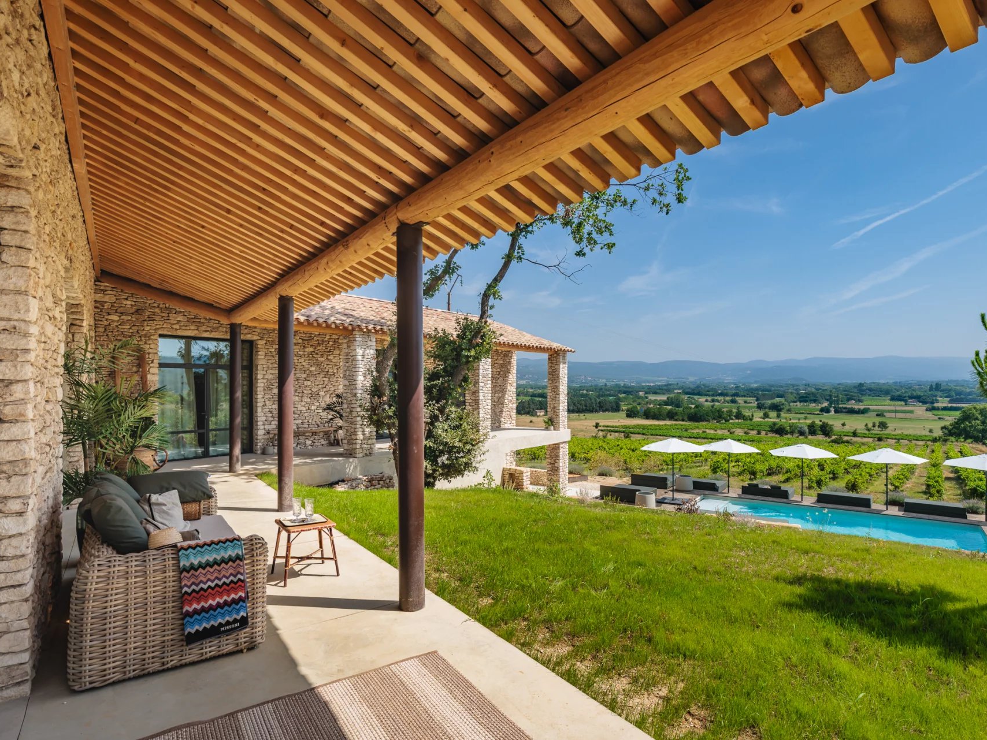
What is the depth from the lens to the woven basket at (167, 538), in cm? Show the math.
Opposite edges: (147, 543), (180, 533)
True span parallel to the image plane ≈ 21.7 cm
Span in pixels = sqrt((180 - 147)^2 + (543 - 533)^2) = 34 px
Focal length ≈ 520 px
Distance from the camera = focal length * true span / span in pixels = 520 * 21.7 / 34 = 331.9 cm
